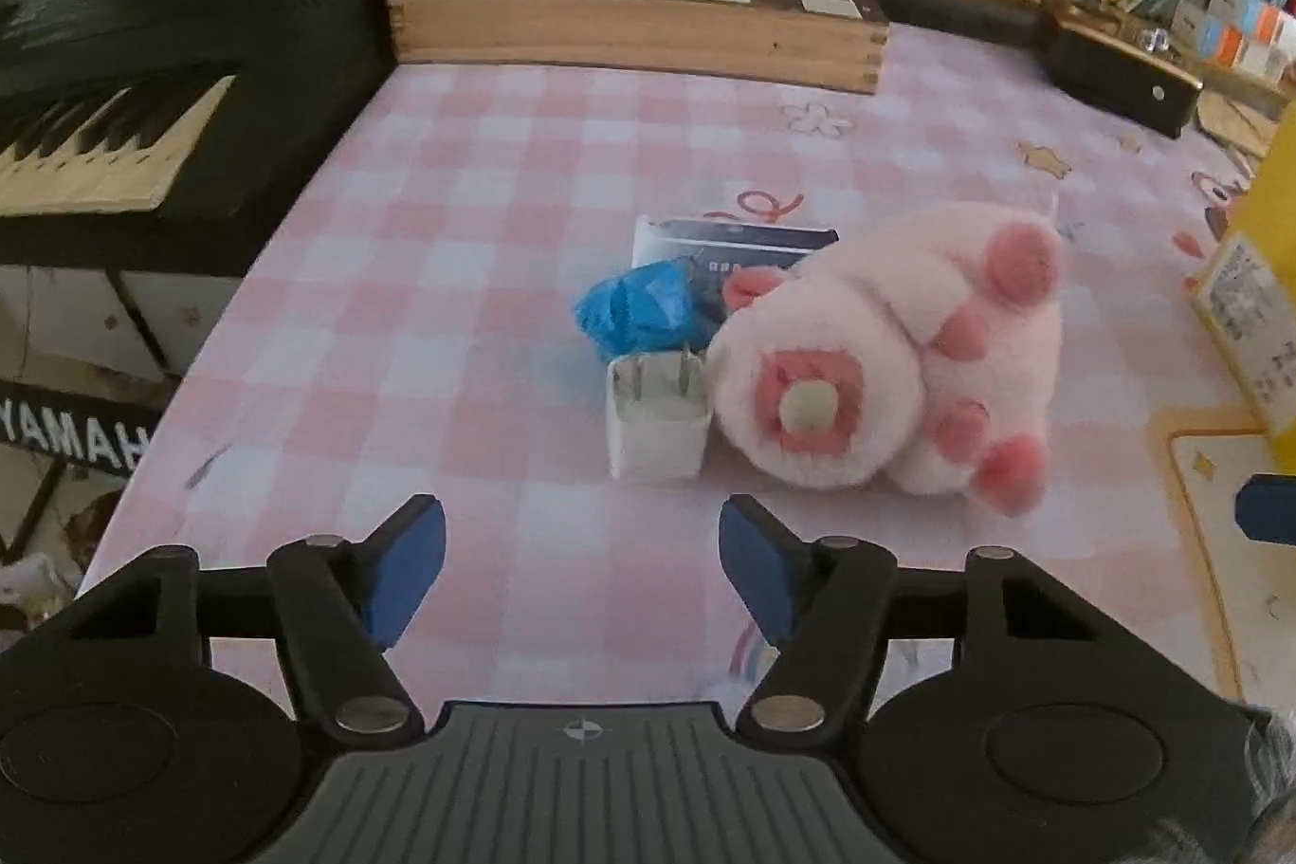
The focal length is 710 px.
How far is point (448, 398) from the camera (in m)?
0.227
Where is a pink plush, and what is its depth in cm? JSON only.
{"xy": [890, 356], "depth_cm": 16.2}
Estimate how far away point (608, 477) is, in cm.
20.6
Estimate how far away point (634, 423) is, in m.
0.189
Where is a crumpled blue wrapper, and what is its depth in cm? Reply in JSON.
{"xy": [639, 308], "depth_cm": 19.9}
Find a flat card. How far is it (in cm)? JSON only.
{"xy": [729, 247], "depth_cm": 22.5}
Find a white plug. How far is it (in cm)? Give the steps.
Position in the image: (658, 413)
Edges: (606, 420), (711, 415)
Apparent span = √((711 - 606)² + (420 - 415)²) = 105 px
True span ≈ 2.8 cm
Distance = focal length × true span / apparent span = 710 × 2.8 / 105 = 18.9 cm
